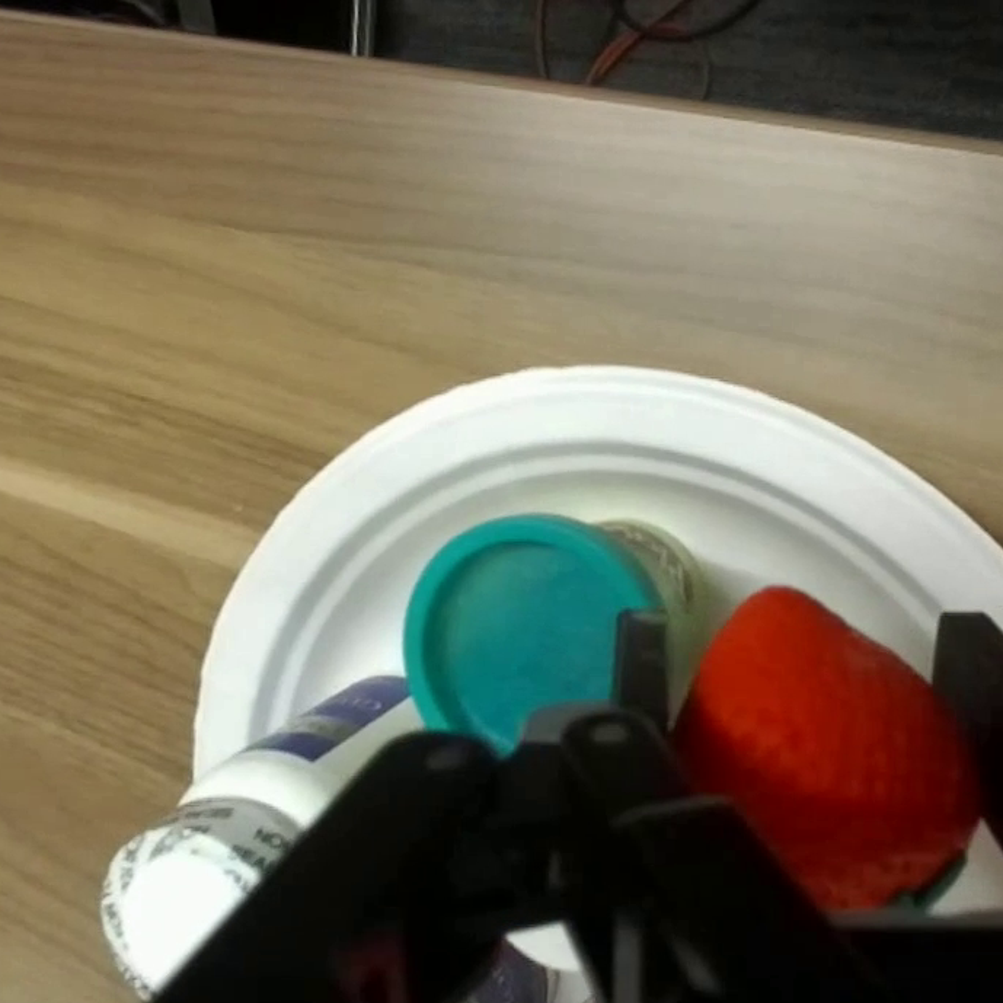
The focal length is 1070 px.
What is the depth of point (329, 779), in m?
0.205
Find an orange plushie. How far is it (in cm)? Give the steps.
Position in the image: (817, 737)
Edges: (712, 641), (948, 864)
Span in pixels = √((948 - 712)² + (864 - 641)²) = 325 px
Actual span ≈ 4.2 cm
Depth = focal length × actual span / span in pixels = 1070 × 4.2 / 325 = 13.8 cm
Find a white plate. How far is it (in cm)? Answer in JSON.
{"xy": [682, 453], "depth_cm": 21.3}
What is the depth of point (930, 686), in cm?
16.1
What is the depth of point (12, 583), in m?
0.309
